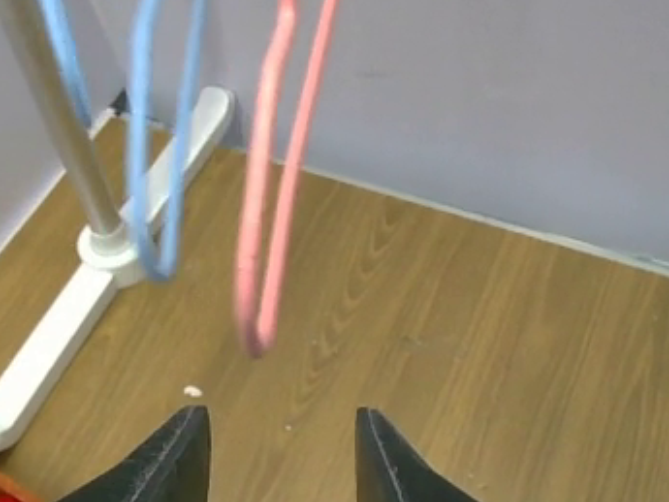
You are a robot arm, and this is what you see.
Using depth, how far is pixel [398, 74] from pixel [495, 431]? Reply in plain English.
approx 28.3 cm

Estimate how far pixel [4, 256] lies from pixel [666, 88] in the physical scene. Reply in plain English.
It comes to 52.1 cm.

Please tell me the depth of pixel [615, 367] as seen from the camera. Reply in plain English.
That's 52.8 cm.

